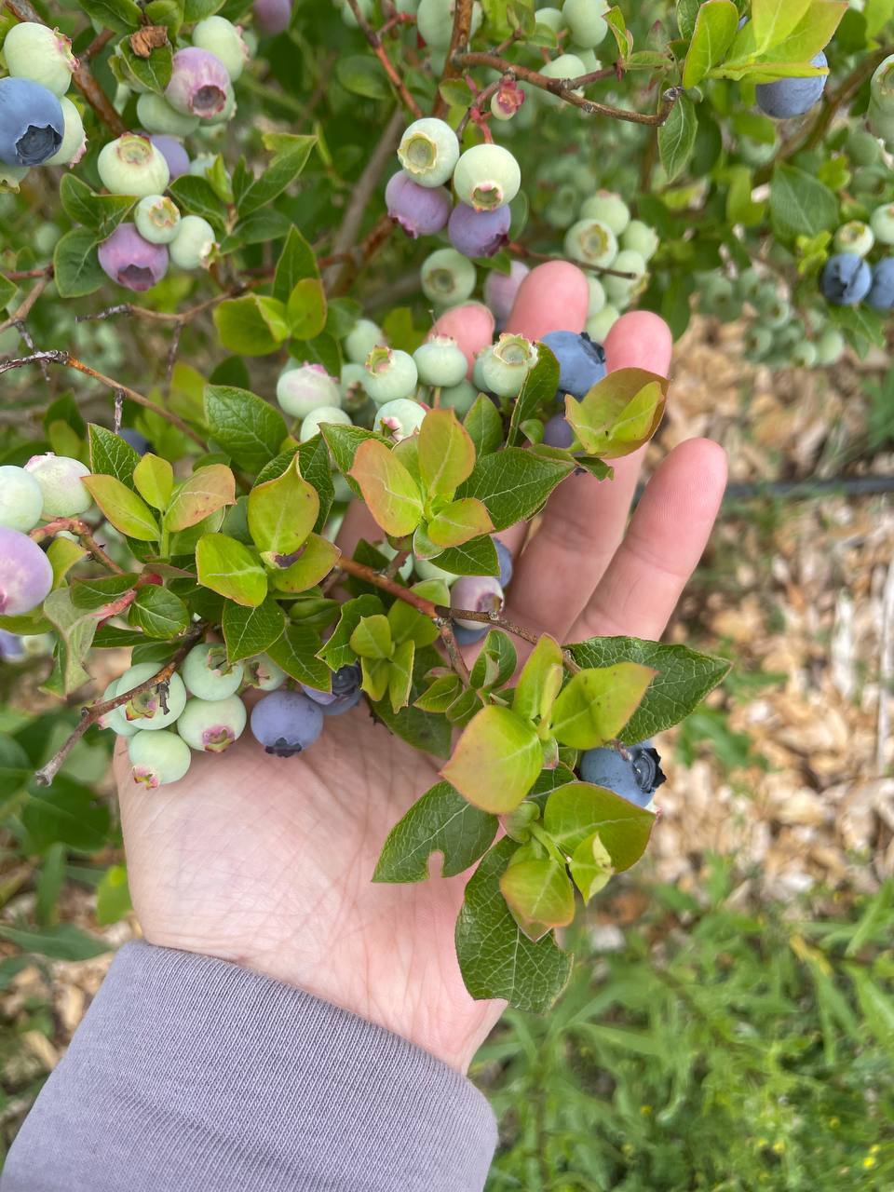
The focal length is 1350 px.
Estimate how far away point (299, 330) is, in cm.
32.7
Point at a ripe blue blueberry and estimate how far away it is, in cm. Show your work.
Pixel: (625, 771)
Edge pixels: (581, 763), (664, 778)
Span in pixels = √((664 - 581)² + (778 - 763)²) = 84 px
Real span ≈ 1.7 cm
Depth = focal length · real span / span in pixels = 1350 · 1.7 / 84 = 27.3 cm
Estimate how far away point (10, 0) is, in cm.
27.7
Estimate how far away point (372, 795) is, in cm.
36.9
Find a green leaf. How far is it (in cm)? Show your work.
Pixel: (505, 944)
Edge pixels: (475, 872), (535, 1012)
Span in pixels = √((535 - 475)² + (1012 - 872)²) = 152 px
Real span ≈ 3.0 cm
Depth = focal length · real span / span in pixels = 1350 · 3.0 / 152 = 26.6 cm
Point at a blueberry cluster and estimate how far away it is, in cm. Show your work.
Pixel: (217, 711)
Edge pixels: (101, 726), (358, 693)
Span in pixels = √((358 - 101)² + (726 - 693)²) = 259 px
Real span ≈ 5.7 cm
Depth = focal length · real span / span in pixels = 1350 · 5.7 / 259 = 29.7 cm
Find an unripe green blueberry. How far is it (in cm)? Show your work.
Pixel: (132, 166)
Edge pixels: (99, 154), (169, 179)
Span in pixels = √((169 - 99)² + (179 - 154)²) = 74 px
Real span ≈ 1.6 cm
Depth = focal length · real span / span in pixels = 1350 · 1.6 / 74 = 29.2 cm
